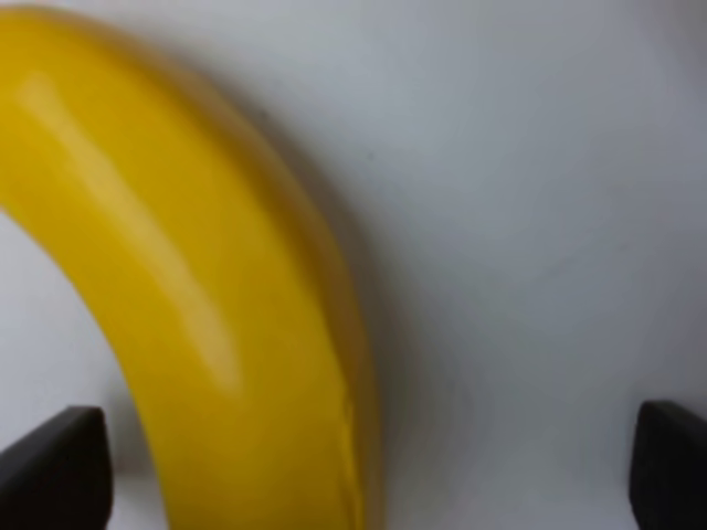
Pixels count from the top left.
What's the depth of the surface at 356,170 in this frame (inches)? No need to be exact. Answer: 5 inches
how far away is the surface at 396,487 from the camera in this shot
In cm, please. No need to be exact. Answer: 13 centimeters
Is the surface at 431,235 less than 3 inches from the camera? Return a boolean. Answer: False
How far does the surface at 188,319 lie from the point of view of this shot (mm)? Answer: 91 millimeters
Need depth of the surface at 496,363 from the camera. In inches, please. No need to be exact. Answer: 5 inches
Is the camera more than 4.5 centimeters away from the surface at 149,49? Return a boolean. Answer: True
